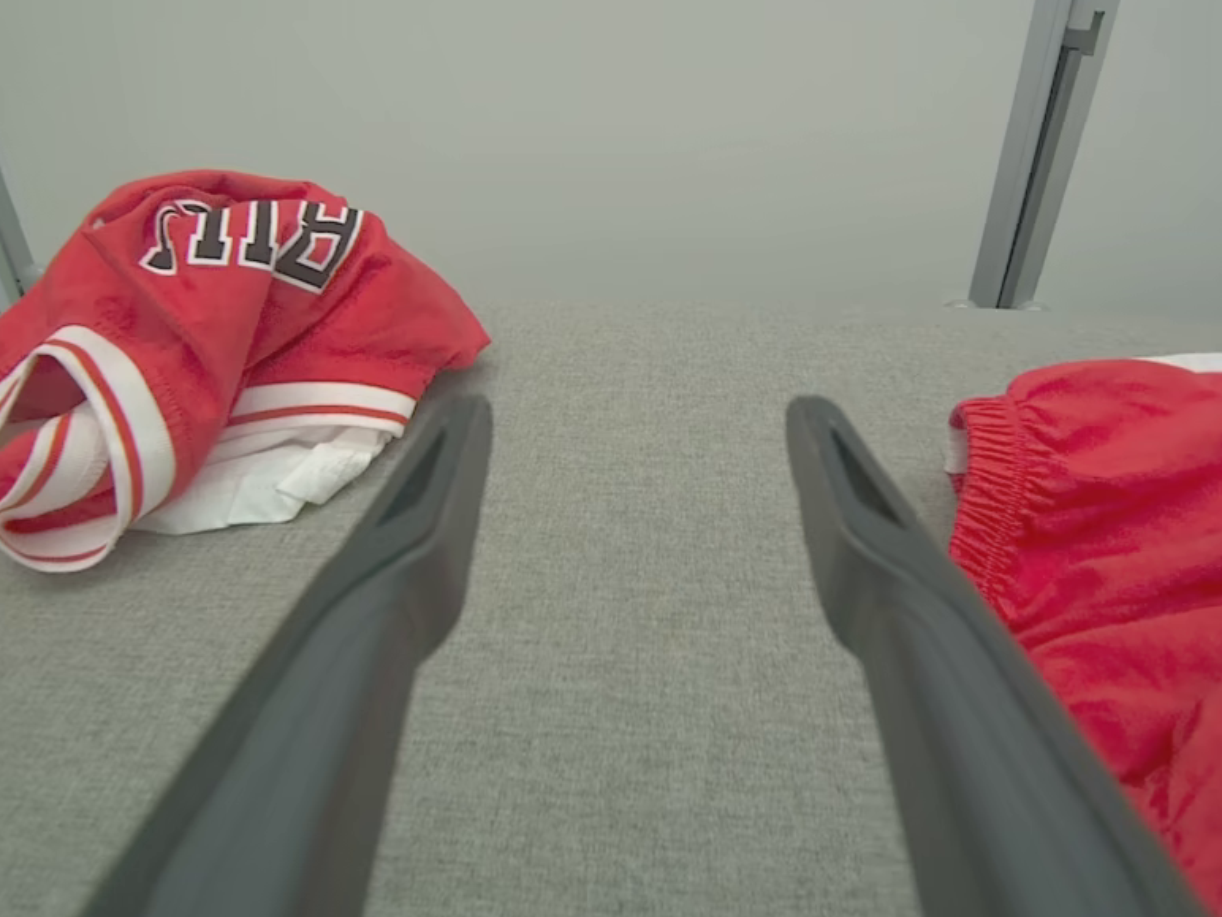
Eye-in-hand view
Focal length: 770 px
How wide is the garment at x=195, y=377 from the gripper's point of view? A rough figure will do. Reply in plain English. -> Side to side, the width of the garment at x=195, y=377 is about 16 centimetres.
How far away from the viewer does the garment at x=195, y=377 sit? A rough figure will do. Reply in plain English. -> The camera is separated from the garment at x=195, y=377 by 25 centimetres.
